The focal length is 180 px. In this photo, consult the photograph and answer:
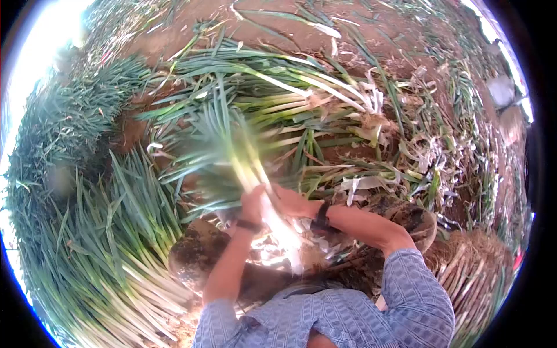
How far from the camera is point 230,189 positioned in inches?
30.27

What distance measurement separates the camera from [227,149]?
24.88 inches

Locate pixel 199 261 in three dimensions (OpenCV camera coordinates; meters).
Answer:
(-0.158, 0.221, 0.352)

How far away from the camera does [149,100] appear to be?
850mm

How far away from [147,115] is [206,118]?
19.93 inches

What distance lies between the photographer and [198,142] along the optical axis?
872 mm

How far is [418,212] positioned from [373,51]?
3.269ft

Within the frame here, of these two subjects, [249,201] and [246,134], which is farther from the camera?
[246,134]

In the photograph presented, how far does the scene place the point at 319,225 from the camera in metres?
0.41

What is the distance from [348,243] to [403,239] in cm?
53.5

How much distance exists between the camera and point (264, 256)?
0.79m

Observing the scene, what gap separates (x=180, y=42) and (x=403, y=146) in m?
1.52

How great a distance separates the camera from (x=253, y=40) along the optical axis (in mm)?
876

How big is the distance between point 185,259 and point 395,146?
98.2 centimetres

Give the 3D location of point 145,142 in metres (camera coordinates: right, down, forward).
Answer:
(-0.722, -0.146, 0.874)

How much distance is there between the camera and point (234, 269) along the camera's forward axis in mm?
349

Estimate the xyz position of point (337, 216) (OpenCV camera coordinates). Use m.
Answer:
(0.164, 0.113, 0.378)

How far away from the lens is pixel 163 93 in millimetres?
896

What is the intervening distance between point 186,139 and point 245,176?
512mm
